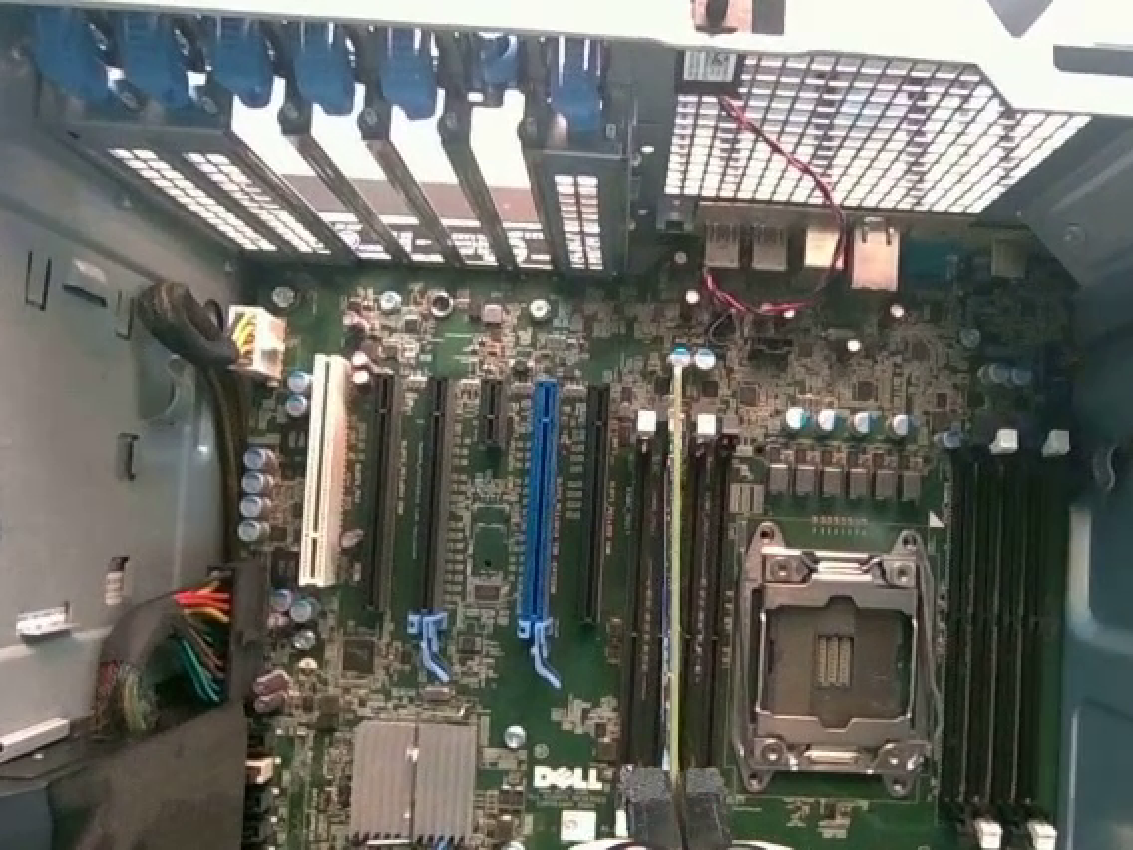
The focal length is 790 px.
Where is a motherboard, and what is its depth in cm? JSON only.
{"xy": [583, 533], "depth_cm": 29.9}
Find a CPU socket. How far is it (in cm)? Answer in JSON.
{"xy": [830, 693], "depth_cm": 30.1}
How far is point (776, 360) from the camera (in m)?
0.308
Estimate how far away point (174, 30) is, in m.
0.184
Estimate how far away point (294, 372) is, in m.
0.303
